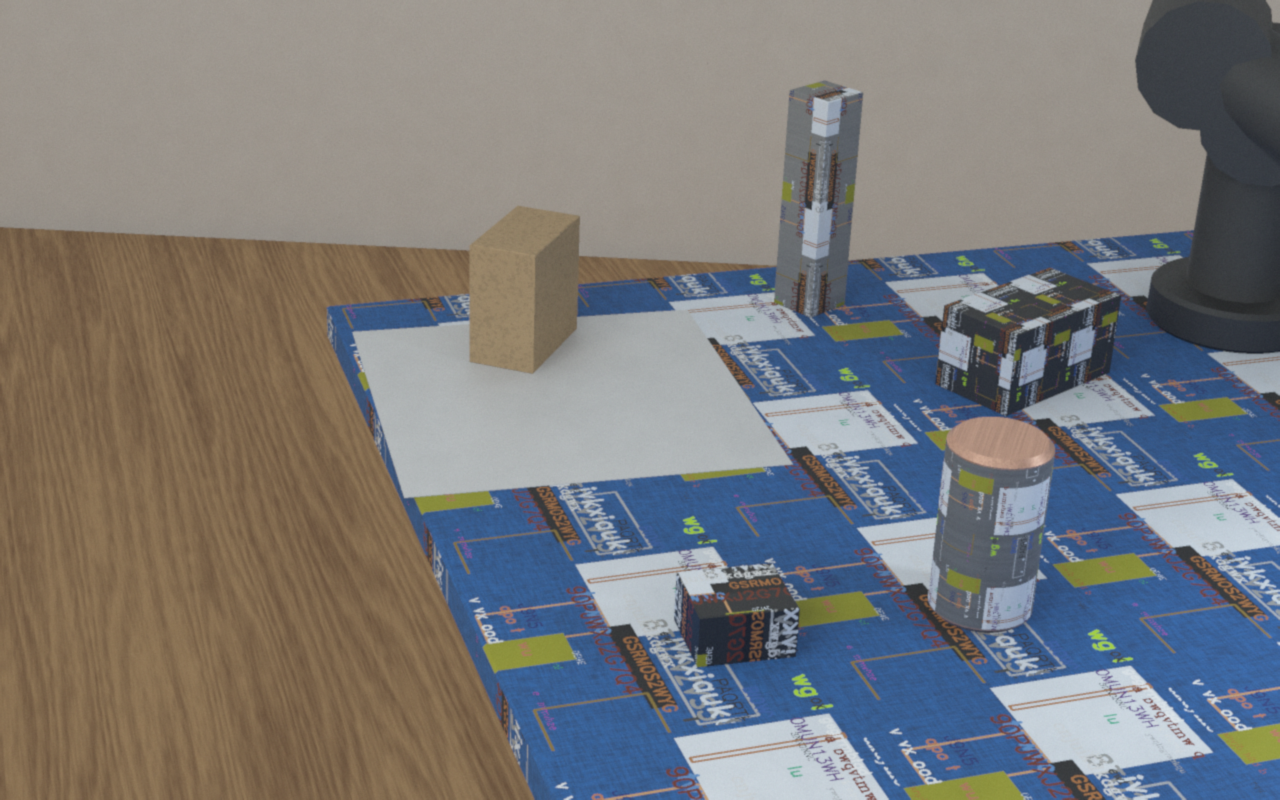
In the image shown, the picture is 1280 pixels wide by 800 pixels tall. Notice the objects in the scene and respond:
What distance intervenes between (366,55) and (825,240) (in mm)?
2309

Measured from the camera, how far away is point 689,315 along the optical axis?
1.707m

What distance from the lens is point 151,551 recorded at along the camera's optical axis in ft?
9.582

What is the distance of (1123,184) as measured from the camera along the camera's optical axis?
389.6 cm

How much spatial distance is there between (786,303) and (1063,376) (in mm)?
255

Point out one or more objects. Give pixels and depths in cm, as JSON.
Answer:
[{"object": "box", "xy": [1027, 340], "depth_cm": 153.9}]

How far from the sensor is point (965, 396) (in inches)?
62.32

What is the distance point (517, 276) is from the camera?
1561 millimetres

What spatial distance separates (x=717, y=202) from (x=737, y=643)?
9.071 ft

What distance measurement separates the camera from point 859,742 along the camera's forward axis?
3.829ft

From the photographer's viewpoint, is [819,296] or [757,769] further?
[819,296]

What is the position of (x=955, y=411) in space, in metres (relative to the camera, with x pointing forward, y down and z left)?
(1.562, 0.009, -0.241)

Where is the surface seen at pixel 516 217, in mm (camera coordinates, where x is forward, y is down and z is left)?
(1619, -144, 98)

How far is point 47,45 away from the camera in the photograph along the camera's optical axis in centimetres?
385.3

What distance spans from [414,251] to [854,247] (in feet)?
2.809

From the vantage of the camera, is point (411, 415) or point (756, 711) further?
point (411, 415)

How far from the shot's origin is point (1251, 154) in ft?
5.313

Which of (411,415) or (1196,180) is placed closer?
(411,415)
